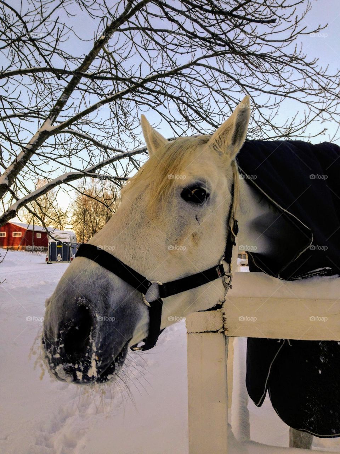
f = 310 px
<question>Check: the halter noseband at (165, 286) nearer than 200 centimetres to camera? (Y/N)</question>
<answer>Y</answer>
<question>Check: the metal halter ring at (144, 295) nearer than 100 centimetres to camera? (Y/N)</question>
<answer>Y</answer>
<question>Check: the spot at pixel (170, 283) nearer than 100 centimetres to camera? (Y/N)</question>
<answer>Y</answer>
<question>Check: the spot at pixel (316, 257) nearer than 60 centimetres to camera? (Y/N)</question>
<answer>N</answer>
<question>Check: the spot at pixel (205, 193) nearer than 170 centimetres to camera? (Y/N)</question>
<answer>Y</answer>
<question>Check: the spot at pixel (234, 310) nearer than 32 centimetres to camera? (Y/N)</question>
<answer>N</answer>
